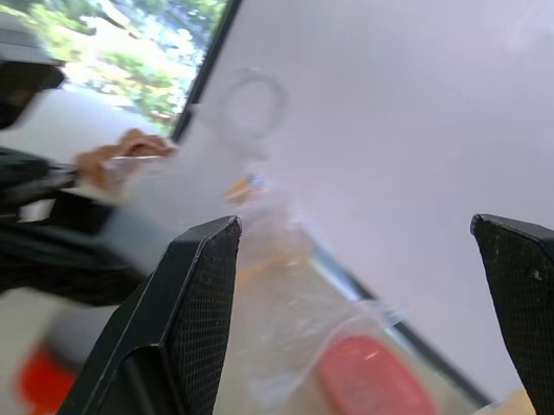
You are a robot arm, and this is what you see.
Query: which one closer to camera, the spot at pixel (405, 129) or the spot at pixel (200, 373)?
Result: the spot at pixel (200, 373)
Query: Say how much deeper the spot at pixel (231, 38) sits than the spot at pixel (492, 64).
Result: 257 millimeters
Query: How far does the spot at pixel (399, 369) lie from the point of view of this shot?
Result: 512 millimeters
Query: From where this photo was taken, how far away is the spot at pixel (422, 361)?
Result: 632 millimeters
